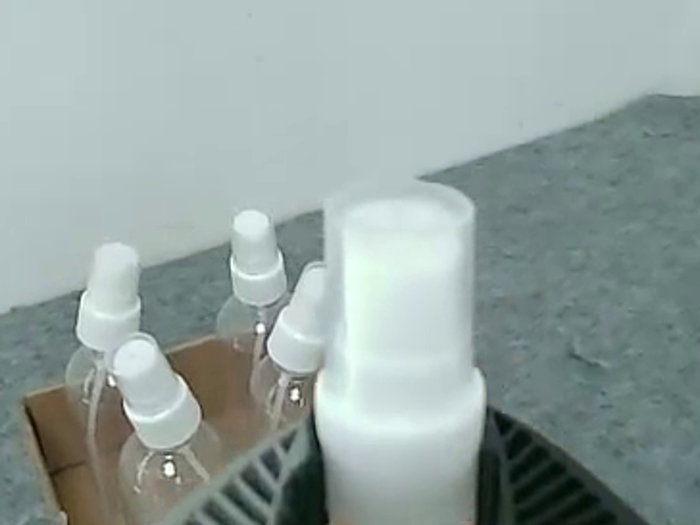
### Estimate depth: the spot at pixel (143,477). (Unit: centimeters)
Looks like 32.8 cm.

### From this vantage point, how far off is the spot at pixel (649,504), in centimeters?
Depth: 42.6 cm.

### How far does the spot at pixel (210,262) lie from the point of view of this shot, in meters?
Estimated at 0.581 m.

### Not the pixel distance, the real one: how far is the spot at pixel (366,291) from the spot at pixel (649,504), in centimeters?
About 36.8 cm, straight-line.

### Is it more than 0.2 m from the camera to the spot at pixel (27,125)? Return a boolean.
True

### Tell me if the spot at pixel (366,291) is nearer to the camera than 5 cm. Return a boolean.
False

